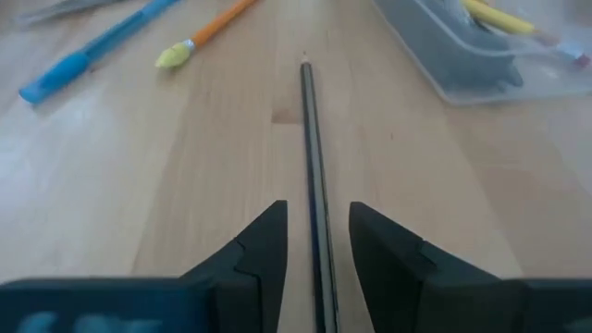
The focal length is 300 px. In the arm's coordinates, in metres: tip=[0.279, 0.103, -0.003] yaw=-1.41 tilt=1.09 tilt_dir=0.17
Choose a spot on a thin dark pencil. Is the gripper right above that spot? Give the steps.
Thin dark pencil: pixel (313, 158)
Going straight down, the gripper lands at: (324, 231)
Error right in the picture: about -0.004 m
Error up in the picture: about 0.038 m
Picture right, in the arm's axes = (cos(yaw), sin(yaw)) = (cos(-1.41), sin(-1.41)) = (0.160, -0.987)
Picture up, in the arm's axes = (-sin(yaw), cos(yaw)) = (0.987, 0.160)
Move = error right * picture right + error up * picture up = -0.004 * (0.160, -0.987) + 0.038 * (0.987, 0.160) = (0.037, 0.010) m
Target = tip + move = (0.279, 0.103) + (0.037, 0.010) = (0.316, 0.113) m
Distance to move = sqrt(0.037^2 + 0.010^2) = 0.038 m
Lined up (within 0.02 m)? 0.038 >= 0.02, so no
